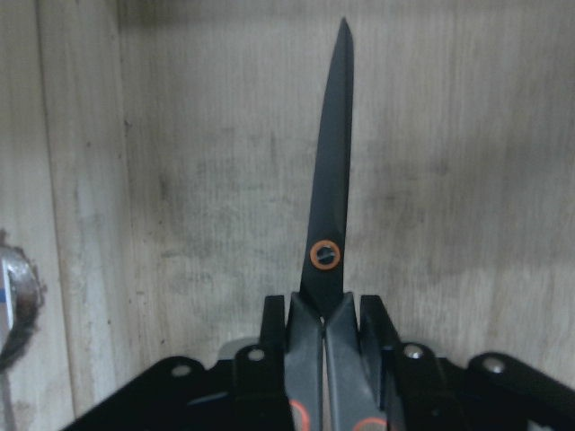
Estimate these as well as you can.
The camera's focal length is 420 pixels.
Prompt: How far does the camera sit from the spot at <350, 34>? (in centimetres)
Response: 15.7 cm

Prompt: Tell which is farther away: the spot at <508, 286> or the spot at <56, 155>.
Response: the spot at <508, 286>

Prompt: Please report the distance between the lens and the spot at <154, 18>. (in centimetres)
Response: 17.3 cm

Prompt: How much distance separates the camera from the spot at <355, 62>? (in centimetres)
Response: 16.6 cm

Prompt: Tell me how far into the scene the spot at <288, 116> sits, measured from the camera. (in centimetres)
Response: 17.2 cm

Prompt: Along the viewing direction, how far away is the spot at <440, 142>? (in centimetres)
Response: 16.7 cm

Prompt: Distance, the spot at <508, 286> to the spot at <440, 142>? (in centimetres)
Response: 6.6 cm

